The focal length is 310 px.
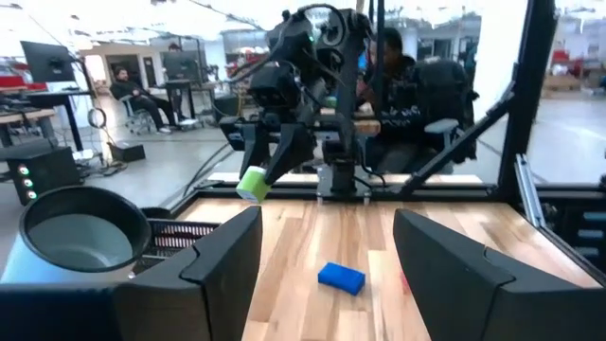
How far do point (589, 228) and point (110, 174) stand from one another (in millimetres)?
4018

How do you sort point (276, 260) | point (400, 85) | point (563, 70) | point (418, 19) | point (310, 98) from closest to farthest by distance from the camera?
point (310, 98) < point (276, 260) < point (400, 85) < point (418, 19) < point (563, 70)

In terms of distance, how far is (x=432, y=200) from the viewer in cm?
69.0

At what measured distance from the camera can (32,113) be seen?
301.6cm

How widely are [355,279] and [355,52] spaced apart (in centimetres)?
46.1

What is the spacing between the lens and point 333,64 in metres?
0.489

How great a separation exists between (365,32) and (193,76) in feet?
14.903

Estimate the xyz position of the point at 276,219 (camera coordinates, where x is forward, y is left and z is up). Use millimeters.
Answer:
(649, 61, -97)

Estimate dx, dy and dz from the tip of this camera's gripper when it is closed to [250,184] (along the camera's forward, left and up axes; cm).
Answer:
(24.7, 7.3, 0.6)

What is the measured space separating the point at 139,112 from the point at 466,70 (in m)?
4.544

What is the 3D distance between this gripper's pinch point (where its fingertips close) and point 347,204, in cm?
59.9

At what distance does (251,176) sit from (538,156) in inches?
133.59

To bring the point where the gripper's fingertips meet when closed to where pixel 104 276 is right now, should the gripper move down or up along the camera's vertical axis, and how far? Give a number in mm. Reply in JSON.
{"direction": "down", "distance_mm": 74}

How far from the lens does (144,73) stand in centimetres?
449.8

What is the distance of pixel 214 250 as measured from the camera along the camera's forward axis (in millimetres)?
73

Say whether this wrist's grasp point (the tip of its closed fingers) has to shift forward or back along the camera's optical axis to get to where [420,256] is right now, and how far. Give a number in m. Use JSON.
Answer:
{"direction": "back", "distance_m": 0.022}

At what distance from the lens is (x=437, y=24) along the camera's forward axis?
3924 mm

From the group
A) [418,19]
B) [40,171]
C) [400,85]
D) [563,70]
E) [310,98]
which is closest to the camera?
[310,98]

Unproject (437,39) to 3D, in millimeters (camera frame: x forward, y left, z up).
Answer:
(3981, -1741, 1749)

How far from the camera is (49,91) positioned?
11.279ft

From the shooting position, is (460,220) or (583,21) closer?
(460,220)

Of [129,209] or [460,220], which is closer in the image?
[129,209]

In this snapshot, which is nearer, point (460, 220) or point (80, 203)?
point (80, 203)

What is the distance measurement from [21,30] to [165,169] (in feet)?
6.897

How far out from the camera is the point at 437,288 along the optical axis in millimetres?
79

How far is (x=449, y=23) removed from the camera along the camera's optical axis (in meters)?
3.899

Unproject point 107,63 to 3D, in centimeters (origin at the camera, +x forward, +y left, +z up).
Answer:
(427.0, 277.4, 153.5)
